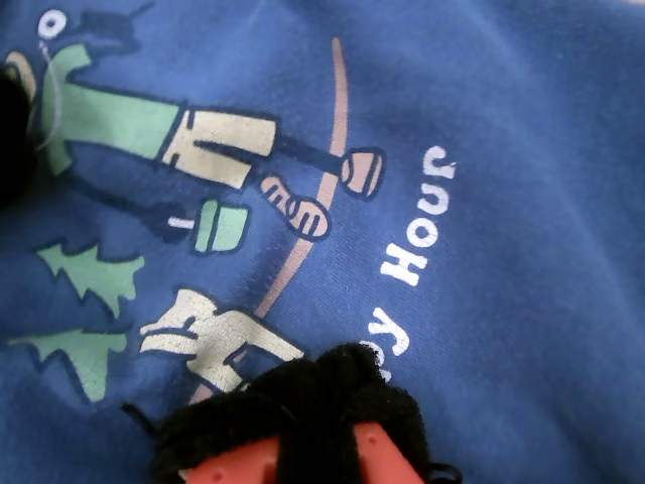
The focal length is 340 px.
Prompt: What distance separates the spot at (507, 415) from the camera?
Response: approximately 0.098 meters

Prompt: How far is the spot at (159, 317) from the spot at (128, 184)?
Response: approximately 0.048 meters

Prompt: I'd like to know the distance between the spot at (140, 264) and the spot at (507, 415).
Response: approximately 0.122 meters

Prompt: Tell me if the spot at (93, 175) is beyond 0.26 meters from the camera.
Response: no

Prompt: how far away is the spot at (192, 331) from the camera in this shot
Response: approximately 0.112 meters

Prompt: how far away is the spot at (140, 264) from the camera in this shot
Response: approximately 0.117 meters

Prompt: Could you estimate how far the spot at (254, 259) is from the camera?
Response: approximately 0.114 meters

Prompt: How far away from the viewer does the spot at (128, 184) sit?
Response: approximately 0.120 meters

